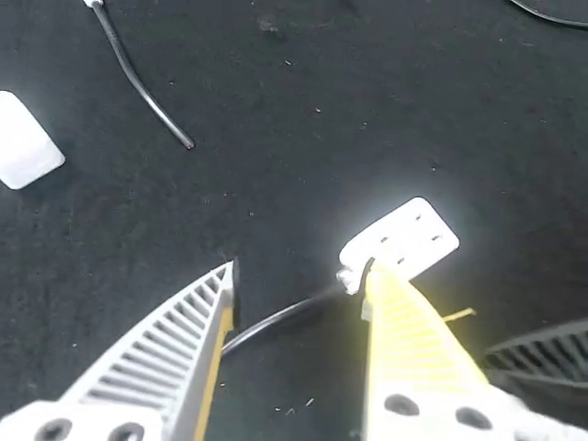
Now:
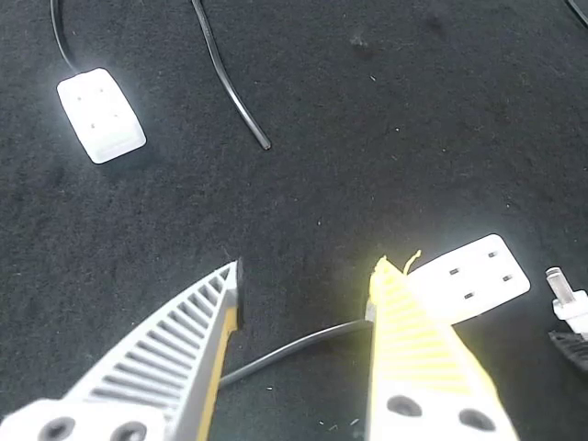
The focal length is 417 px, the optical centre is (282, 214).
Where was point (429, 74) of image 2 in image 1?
[343, 51]
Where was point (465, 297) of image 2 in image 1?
[398, 262]
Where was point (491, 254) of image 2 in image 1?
[418, 217]
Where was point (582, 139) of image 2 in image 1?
[497, 92]
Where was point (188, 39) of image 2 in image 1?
[97, 48]
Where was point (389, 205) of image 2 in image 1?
[318, 185]
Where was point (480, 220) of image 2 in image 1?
[407, 185]
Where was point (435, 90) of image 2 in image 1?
[351, 65]
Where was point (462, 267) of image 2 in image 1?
[391, 234]
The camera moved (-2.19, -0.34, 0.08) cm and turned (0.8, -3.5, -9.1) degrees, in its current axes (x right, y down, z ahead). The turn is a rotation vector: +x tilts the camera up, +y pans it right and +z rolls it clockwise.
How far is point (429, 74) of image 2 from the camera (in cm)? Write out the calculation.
Same point in image 1: (343, 51)
Lens distortion: small
Without the rotation = (343, 51) rotated by (-0.8, 3.5, 9.1) degrees = (394, 69)
Disparity in x = 394 - 429 = -35 px
Pixels from centre = 394 - 282 = 112 px
Depth = (focal length * move right - pixels from centre * move ahead) / disparity = (417 * (-2.19) - 112 * 0.08) / (-35) = (-913.23 - 8.96) / (-35) = -922.19 / (-35) = 26.3 cm
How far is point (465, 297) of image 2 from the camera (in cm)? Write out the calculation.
Same point in image 1: (398, 262)
Lens distortion: small
Without the rotation = (398, 262) rotated by (-0.8, 3.5, 9.1) degrees = (416, 289)
Disparity in x = 416 - 465 = -49 px
Pixels from centre = 416 - 282 = 134 px
Depth = (focal length * move right - pixels from centre * move ahead) / disparity = (417 * (-2.19) - 134 * 0.08) / (-49) = (-913.23 - 10.72) / (-49) = -923.95 / (-49) = 18.9 cm
